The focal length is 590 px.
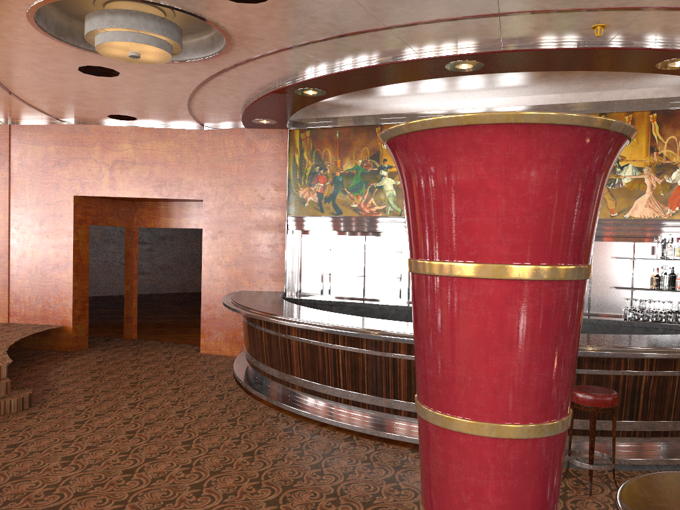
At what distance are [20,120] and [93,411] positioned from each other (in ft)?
17.8

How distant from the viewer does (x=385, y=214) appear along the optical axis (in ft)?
28.0

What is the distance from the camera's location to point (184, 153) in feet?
30.6

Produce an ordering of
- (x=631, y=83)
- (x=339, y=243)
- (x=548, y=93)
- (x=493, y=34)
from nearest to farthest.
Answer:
(x=493, y=34), (x=631, y=83), (x=548, y=93), (x=339, y=243)

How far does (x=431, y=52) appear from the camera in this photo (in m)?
5.37

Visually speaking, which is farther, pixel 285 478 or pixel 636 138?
pixel 636 138

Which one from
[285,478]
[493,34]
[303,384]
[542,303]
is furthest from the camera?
[303,384]

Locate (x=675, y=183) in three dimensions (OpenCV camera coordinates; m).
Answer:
(4.07, -0.96, 7.13)

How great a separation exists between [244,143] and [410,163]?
8495 mm

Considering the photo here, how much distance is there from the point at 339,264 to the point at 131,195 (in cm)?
346

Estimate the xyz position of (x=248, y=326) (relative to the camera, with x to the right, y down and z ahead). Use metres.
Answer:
(-1.16, 0.80, 7.45)

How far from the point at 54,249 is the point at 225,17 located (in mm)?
6086

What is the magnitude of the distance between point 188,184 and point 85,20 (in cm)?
450

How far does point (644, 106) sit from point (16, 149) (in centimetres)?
910

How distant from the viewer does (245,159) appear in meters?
9.06

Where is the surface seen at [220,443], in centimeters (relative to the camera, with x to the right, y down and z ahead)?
(-108, 163, 532)

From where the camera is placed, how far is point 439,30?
4852 mm

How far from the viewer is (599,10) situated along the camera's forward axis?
434 centimetres

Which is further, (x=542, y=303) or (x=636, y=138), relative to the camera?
(x=636, y=138)

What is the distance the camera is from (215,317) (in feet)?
30.6

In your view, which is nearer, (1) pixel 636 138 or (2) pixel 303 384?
(2) pixel 303 384

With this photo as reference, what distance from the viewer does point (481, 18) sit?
15.0ft

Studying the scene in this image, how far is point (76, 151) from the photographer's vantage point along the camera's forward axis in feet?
30.1
